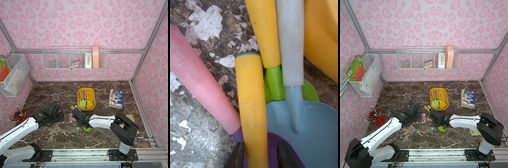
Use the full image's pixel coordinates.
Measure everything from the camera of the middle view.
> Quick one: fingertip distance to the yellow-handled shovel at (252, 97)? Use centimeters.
About 4.2 cm
